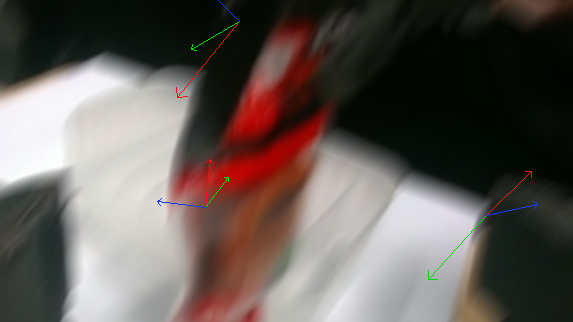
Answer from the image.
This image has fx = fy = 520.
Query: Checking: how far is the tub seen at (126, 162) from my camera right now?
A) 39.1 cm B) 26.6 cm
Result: A
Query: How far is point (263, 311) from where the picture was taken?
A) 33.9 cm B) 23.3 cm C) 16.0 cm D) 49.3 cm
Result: A
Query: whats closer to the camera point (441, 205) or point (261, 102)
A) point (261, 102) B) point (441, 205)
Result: A
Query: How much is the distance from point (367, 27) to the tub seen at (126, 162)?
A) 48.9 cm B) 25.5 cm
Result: B
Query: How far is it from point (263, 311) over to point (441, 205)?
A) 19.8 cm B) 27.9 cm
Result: B
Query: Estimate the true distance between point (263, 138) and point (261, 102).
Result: 1.2 cm
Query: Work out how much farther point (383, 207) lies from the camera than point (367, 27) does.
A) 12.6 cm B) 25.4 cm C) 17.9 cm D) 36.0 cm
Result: C
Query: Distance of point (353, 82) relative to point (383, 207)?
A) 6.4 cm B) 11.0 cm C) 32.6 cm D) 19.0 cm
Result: D
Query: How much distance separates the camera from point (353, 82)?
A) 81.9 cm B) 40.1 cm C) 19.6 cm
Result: C
